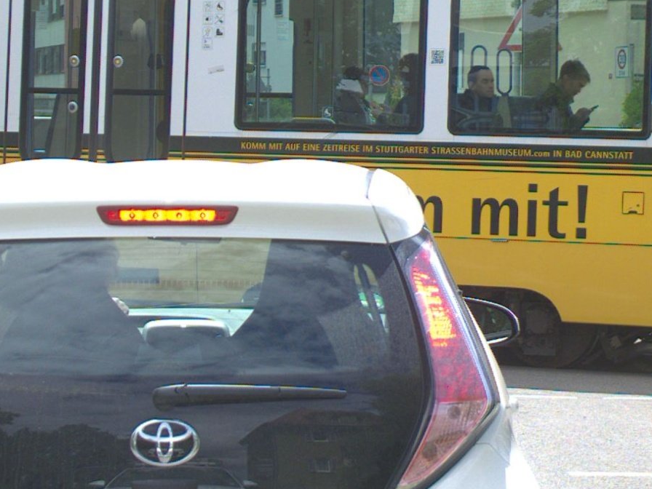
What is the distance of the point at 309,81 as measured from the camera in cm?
2095

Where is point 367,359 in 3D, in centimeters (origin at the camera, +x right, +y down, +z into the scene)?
(8, 23, 510)

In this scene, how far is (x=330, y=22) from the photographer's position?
2100 cm

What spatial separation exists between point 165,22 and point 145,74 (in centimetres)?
43

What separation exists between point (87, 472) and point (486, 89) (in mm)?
15514

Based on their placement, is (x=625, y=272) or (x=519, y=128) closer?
(x=625, y=272)

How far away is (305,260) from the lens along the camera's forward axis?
5.23 metres

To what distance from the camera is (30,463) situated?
4.99m

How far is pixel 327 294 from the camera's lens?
16.9 ft

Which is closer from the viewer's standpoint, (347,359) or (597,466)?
(347,359)

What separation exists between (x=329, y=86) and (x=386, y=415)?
1588 cm

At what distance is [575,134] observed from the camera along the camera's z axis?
1766 cm

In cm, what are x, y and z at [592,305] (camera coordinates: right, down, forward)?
(189, 43, 1773)

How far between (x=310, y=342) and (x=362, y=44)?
43.5ft

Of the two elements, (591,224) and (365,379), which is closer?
(365,379)

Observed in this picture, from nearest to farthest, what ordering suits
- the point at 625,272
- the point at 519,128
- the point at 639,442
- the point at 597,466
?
1. the point at 597,466
2. the point at 639,442
3. the point at 625,272
4. the point at 519,128

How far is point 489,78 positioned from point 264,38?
196 cm

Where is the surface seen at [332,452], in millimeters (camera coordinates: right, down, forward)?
(12, 408, 4946)

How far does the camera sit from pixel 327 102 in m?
20.8

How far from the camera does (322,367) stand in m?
5.06

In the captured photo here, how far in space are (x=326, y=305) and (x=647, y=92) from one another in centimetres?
1260

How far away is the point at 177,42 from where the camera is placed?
1888cm

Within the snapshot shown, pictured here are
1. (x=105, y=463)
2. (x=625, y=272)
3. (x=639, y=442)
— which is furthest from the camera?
(x=625, y=272)
